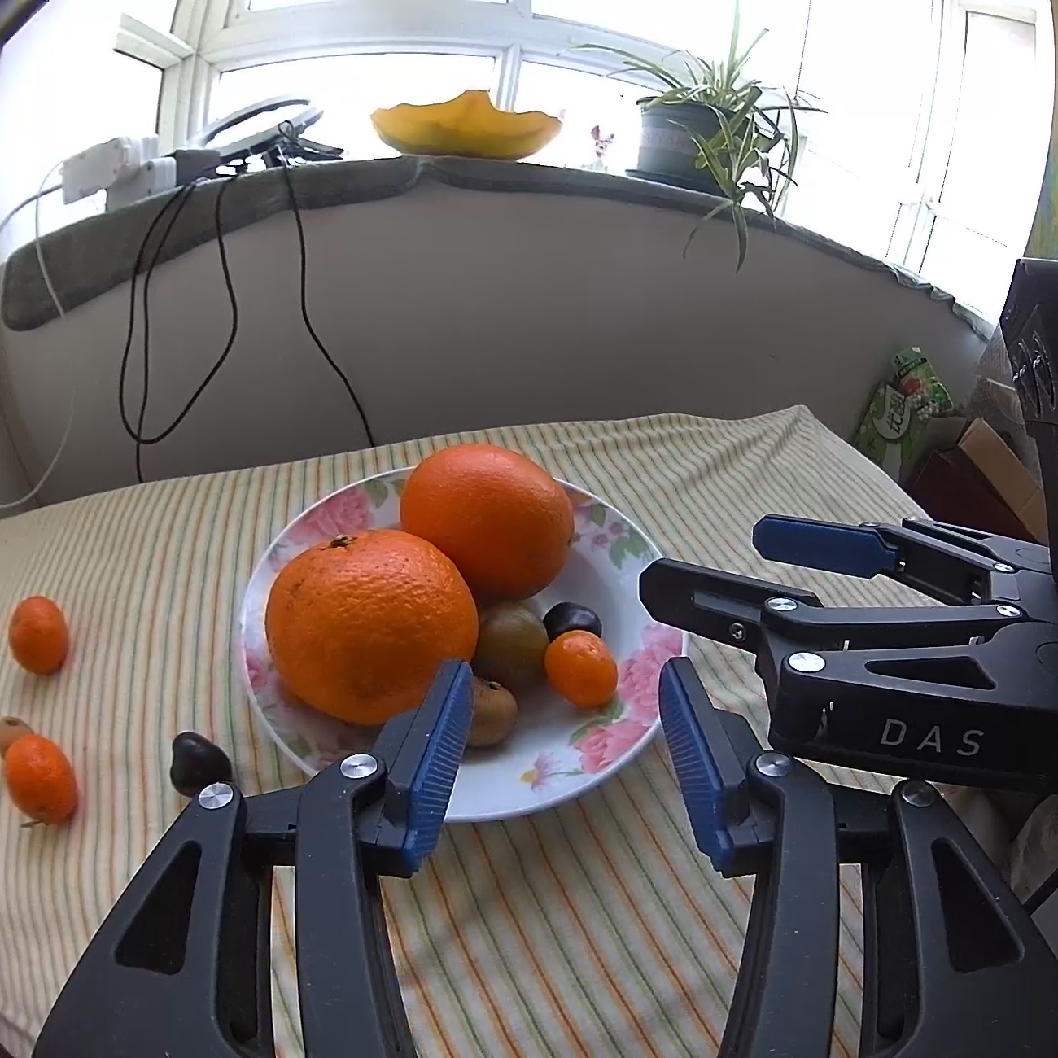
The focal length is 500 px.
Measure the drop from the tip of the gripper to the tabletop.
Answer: 61 millimetres
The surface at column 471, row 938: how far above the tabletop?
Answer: 0 millimetres
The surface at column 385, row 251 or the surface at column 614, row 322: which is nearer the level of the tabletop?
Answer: the surface at column 614, row 322
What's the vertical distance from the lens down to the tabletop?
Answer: 173 millimetres
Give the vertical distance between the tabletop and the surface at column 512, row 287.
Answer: 66 millimetres
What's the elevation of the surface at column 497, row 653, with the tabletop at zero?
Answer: 25 millimetres
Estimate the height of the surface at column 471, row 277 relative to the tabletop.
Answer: 77 millimetres
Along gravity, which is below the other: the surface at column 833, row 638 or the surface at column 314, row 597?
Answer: the surface at column 314, row 597
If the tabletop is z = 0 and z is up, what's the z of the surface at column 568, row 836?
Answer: 0 millimetres
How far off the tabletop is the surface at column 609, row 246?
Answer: 111 millimetres
